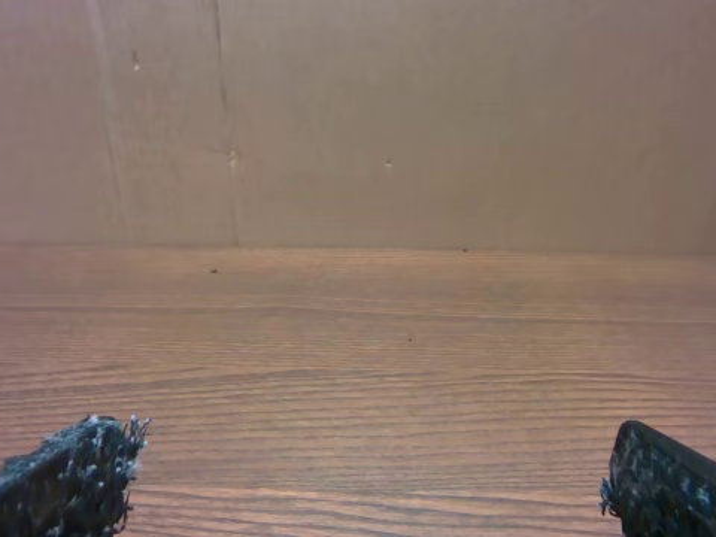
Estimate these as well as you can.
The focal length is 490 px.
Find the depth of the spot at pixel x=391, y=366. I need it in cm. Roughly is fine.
Roughly 41 cm.
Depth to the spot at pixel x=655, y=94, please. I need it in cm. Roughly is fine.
Roughly 54 cm.
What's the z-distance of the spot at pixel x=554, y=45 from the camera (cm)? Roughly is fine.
Roughly 52 cm.
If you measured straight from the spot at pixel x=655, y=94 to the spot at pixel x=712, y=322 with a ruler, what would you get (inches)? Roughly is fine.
Roughly 10 in.
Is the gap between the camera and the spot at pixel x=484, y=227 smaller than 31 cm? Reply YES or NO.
NO.
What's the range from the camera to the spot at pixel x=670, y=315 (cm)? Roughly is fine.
Roughly 48 cm.
